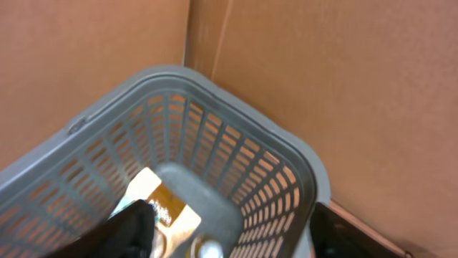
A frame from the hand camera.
Q: What side-to-side motion aligns the claw with the snack packet located at x=159, y=202 (meters)?
A: left by 0.134 metres
Q: How far must the jaws travel forward to reach the level of the snack packet located at x=159, y=202 (meters)?
A: about 0.264 metres
Q: Say how far the tool tip is from the grey basket located at x=314, y=178. Measure in meters.
A: about 0.229 metres
